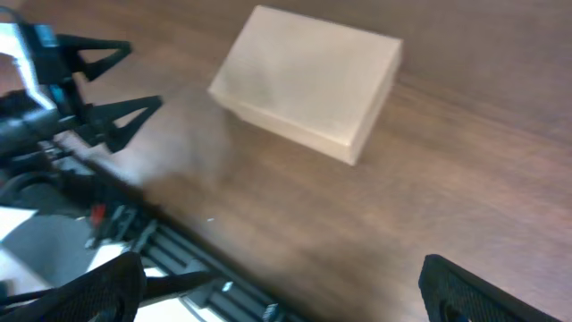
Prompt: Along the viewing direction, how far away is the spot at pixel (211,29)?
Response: Its depth is about 21.2 inches.

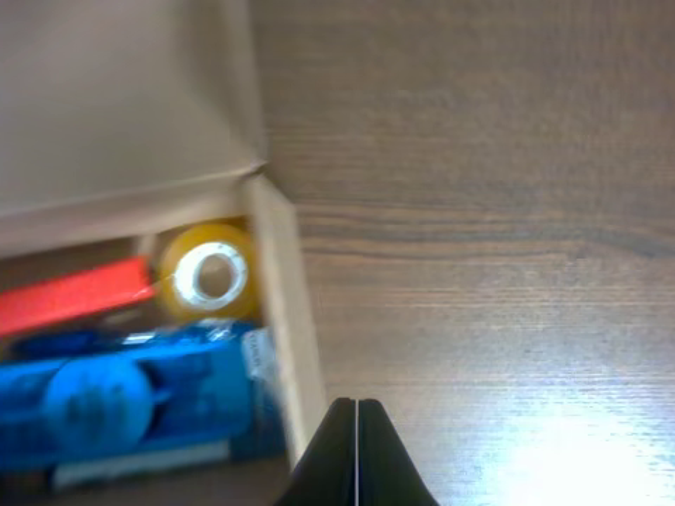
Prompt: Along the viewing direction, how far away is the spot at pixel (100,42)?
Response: Its depth is about 7.0 inches.

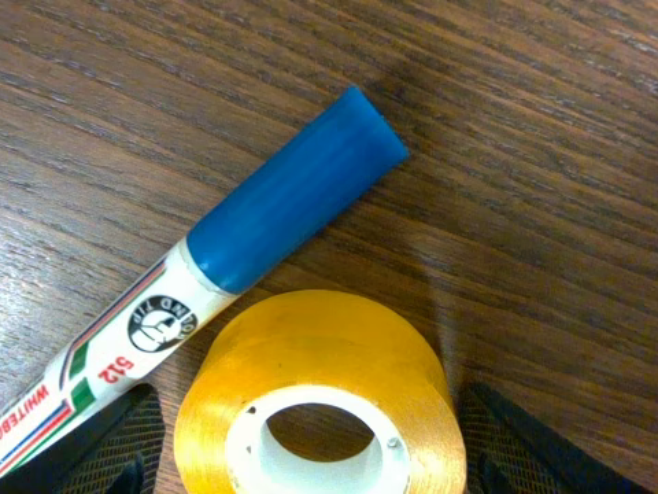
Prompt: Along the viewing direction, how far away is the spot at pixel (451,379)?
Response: Its depth is about 3.8 inches.

